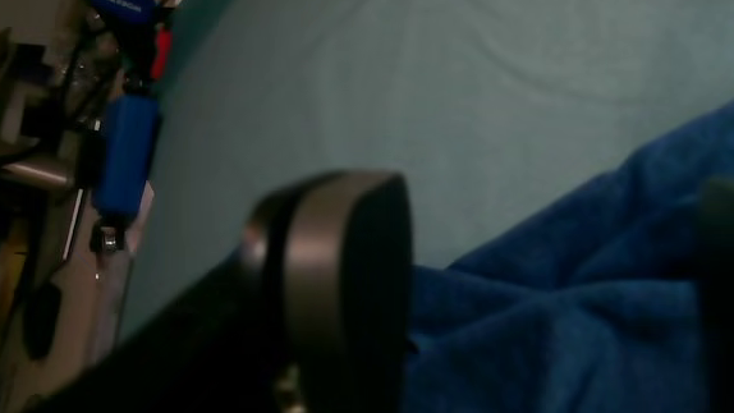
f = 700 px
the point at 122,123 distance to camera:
30.6 in
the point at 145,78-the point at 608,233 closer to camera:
the point at 608,233
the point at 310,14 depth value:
19.3 in
